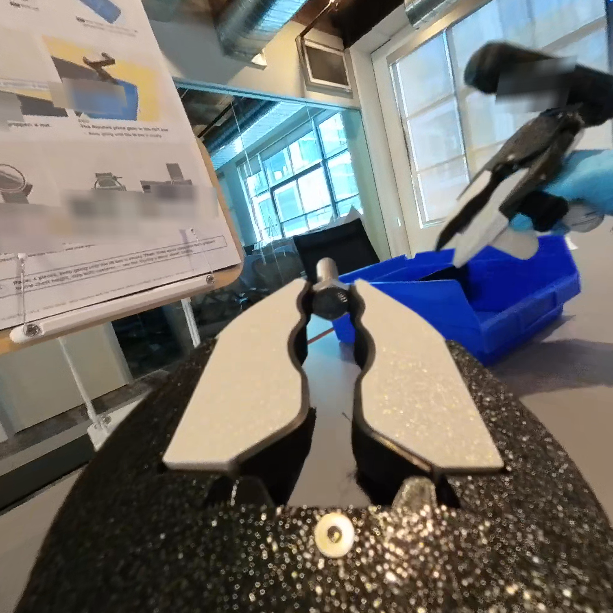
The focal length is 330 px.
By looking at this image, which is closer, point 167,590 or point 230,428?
point 167,590

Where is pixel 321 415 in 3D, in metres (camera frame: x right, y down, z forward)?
(0.017, 0.112, 0.336)

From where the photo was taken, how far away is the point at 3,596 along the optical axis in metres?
0.231

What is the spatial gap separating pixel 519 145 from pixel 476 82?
6.8 centimetres

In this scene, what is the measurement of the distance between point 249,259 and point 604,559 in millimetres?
4060

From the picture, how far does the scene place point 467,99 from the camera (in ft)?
11.733

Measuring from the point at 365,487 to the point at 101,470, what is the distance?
0.202 metres

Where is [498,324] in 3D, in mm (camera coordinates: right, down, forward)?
(188, 18, 306)

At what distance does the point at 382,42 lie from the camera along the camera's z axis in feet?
12.702

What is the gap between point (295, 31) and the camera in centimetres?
346.8

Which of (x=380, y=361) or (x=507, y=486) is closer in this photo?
(x=507, y=486)

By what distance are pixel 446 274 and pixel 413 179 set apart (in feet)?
14.089

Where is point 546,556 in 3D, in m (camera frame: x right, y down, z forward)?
(0.037, 0.039, 0.048)

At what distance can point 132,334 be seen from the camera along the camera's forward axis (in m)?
3.662

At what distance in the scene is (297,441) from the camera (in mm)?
71

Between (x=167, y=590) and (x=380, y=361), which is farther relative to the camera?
(x=380, y=361)

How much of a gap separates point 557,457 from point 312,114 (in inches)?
217.56

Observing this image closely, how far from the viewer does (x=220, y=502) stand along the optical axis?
0.207ft

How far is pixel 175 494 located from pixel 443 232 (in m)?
0.336

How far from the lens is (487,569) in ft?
0.145

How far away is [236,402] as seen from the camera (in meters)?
0.077
